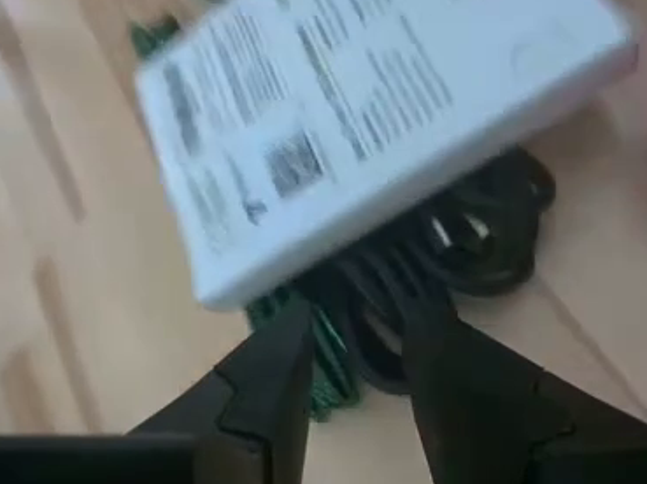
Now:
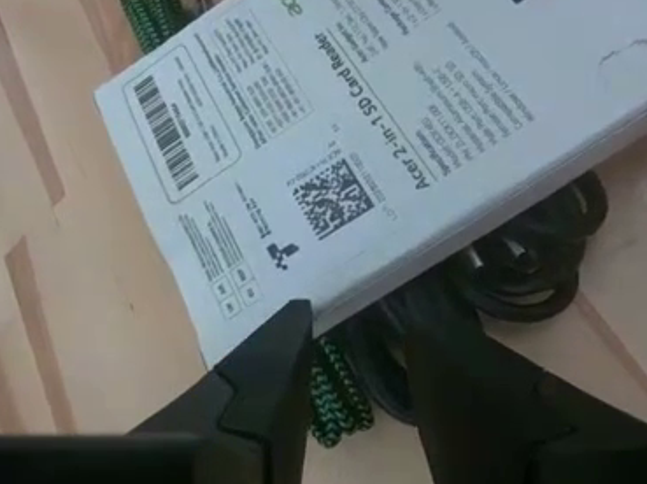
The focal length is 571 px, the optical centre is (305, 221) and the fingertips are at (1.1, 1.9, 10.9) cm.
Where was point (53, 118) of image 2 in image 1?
[74, 145]
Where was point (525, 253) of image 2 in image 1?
[490, 235]
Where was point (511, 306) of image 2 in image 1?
[477, 283]
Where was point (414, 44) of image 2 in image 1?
[369, 34]
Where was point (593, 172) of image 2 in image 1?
[529, 156]
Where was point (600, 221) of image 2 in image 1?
[548, 203]
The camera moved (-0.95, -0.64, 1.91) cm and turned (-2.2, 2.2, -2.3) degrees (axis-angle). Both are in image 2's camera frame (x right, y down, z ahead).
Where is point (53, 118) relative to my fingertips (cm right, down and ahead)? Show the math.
Match in image 1: (74, 145)
Lens distortion: small
Corrected for the turn = (74, 145) rotated by (2.2, -2.2, 2.3) degrees = (50, 111)
Parallax in y = 111 - 118 = -7 px, too small to triangulate
Depth by eye ≈ 23.8 cm
Right of the camera = (x - centre x) × depth / focal length = (53 - 305) × 23.8 / 571 = -10.5 cm
Down from the camera = (y - centre y) × depth / focal length = (118 - 221) × 23.8 / 571 = -4.3 cm
From the fingertips = (right, down, depth) - fingertips = (-10.5, -4.3, 23.8) - (1.1, 1.9, 10.9) = (-11.6, -6.2, 12.9) cm
Would closing now pinch that exact spot? no
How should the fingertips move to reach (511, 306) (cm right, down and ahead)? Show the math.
Match in image 1: (477, 283)
Lens distortion: small
Corrected for the turn = (477, 283) rotated by (2.2, -2.2, 2.3) degrees = (451, 267)
Parallax in x = 451 - 511 = -60 px
Pixels from centre = 451 - 305 = 146 px
Depth = (focal length × move right - pixels from centre × move ahead) / parallax = (571 × (-0.95) - 146 × 1.91) / (-60) = (-542.45 - 278.86) / (-60) = -821.31 / (-60) = 13.7 cm
Right of the camera = (x - centre x) × depth / focal length = (511 - 305) × 13.7 / 571 = 4.9 cm
Down from the camera = (y - centre y) × depth / focal length = (306 - 221) × 13.7 / 571 = 2.0 cm
From the fingertips = (right, down, depth) - fingertips = (4.9, 2.0, 13.7) - (1.1, 1.9, 10.9) = (3.8, 0.1, 2.8) cm
Would closing now pinch that exact spot? no
